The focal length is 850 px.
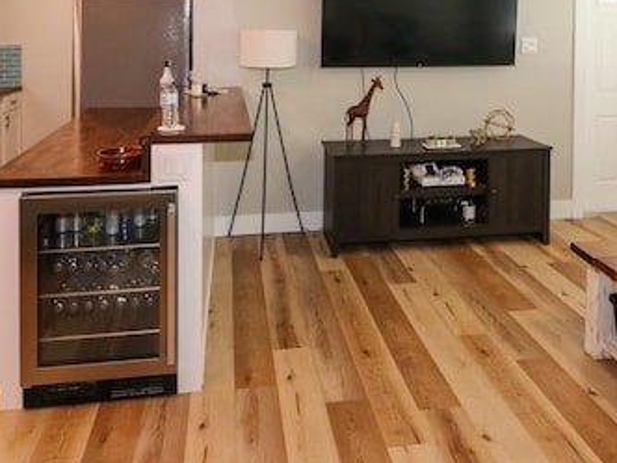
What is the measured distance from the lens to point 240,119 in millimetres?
3762

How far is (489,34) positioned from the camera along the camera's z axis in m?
5.90

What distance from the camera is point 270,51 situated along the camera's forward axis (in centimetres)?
527

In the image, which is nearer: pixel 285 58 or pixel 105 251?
pixel 105 251

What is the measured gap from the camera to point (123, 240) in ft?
11.2

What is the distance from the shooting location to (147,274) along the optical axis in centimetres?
345

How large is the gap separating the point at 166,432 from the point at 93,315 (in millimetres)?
570

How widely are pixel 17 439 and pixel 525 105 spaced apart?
429cm

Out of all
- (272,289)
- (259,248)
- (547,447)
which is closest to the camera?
(547,447)

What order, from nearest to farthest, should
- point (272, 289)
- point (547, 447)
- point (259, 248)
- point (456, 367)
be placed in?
point (547, 447) < point (456, 367) < point (272, 289) < point (259, 248)

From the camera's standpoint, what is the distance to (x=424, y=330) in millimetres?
4119

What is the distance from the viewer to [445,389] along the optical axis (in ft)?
11.3

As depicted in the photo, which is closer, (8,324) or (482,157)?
(8,324)

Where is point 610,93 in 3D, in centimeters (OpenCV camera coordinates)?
(232, -105, 629)

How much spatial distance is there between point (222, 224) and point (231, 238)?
0.12 metres

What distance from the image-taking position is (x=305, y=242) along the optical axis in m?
5.89

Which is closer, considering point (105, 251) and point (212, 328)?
point (105, 251)

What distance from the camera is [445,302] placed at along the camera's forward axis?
4.53 meters

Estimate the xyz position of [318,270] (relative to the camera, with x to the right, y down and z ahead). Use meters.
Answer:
(0.07, 0.23, 5.20)

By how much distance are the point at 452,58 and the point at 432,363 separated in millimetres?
2871

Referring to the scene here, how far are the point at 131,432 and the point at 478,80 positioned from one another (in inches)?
152

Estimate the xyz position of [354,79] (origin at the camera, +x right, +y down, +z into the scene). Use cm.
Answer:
(32, -107, 595)

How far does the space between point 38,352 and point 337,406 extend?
1.13m
